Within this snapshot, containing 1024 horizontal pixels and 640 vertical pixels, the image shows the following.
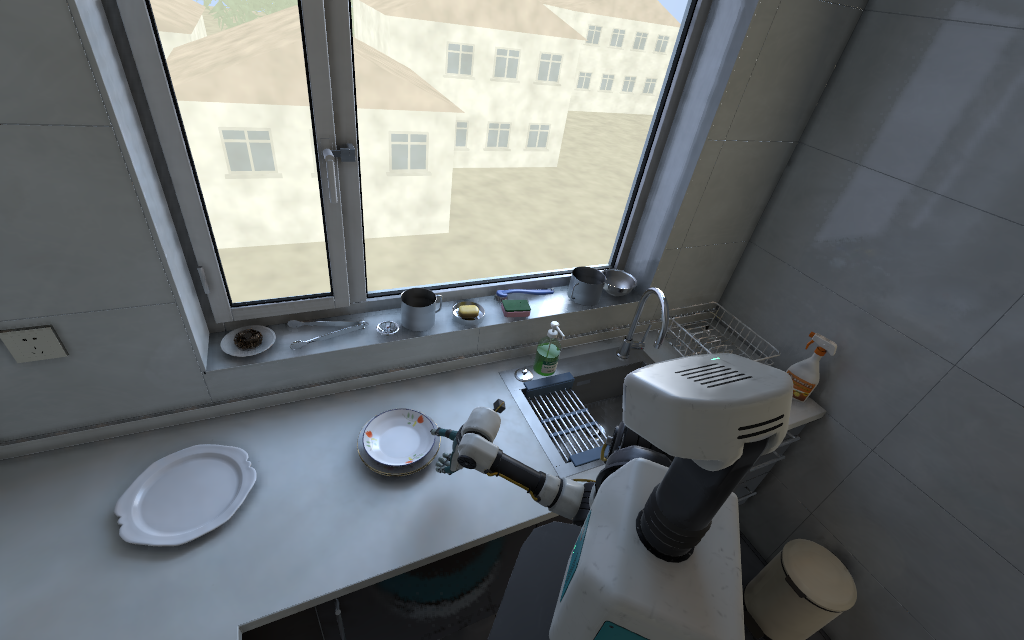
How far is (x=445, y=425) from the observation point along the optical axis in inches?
54.91

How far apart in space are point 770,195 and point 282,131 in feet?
41.112

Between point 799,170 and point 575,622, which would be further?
point 799,170

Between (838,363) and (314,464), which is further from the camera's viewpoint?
(838,363)

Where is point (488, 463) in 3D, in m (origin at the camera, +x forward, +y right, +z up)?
(0.960, -0.050, -0.303)

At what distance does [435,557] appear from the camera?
1.092 metres

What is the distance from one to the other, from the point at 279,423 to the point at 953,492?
203.2cm

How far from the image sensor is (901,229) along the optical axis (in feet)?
4.623

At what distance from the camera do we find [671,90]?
1.503 meters

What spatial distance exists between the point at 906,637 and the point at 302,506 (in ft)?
6.648

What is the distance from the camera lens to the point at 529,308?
161.2 cm

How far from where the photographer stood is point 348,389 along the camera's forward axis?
57.01 inches

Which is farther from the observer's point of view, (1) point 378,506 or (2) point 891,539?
(2) point 891,539

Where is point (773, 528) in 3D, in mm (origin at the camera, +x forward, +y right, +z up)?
(1981, 1138, -908)

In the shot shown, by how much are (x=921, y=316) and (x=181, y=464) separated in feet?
7.051

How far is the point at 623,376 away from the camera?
1.784m

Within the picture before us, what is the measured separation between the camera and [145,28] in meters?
0.888

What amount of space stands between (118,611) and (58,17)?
1088mm

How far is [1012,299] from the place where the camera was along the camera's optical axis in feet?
3.973

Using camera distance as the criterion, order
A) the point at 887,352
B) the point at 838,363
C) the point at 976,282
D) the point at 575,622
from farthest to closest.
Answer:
1. the point at 838,363
2. the point at 887,352
3. the point at 976,282
4. the point at 575,622

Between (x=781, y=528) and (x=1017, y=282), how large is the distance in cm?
125.3

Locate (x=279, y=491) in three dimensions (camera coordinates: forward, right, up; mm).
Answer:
(1154, -589, -435)

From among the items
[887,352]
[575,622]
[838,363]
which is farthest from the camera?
[838,363]
